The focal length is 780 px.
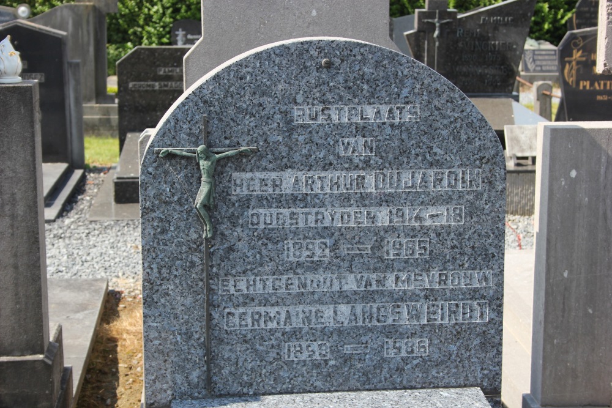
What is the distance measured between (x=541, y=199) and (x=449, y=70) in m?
7.50

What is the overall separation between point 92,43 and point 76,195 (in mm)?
5137

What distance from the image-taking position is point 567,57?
8727 millimetres

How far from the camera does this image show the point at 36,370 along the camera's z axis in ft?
10.8

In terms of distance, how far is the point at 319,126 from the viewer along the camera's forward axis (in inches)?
110

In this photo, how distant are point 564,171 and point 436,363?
34.3 inches

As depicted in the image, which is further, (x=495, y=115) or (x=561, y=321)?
(x=495, y=115)

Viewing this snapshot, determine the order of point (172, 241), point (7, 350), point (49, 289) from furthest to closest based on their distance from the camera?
1. point (49, 289)
2. point (7, 350)
3. point (172, 241)

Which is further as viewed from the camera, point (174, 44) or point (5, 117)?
point (174, 44)

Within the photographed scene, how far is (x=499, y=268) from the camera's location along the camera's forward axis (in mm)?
2916

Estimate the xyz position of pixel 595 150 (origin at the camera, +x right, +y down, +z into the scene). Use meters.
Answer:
(1.09, -0.20, 2.91)

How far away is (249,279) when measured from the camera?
112 inches

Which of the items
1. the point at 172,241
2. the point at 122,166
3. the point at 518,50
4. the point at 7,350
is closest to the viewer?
the point at 172,241

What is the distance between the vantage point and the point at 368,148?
2.81 meters

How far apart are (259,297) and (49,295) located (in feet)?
8.45

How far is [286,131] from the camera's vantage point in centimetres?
278

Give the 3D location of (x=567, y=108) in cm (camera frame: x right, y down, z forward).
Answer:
(299, -109, 886)

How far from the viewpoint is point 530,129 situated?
26.7 ft

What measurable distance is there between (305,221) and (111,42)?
19.4 metres

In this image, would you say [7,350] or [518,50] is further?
[518,50]

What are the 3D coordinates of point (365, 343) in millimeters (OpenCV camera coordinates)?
(223, 527, 2930)

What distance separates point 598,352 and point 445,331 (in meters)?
0.65

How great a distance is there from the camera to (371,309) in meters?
2.91
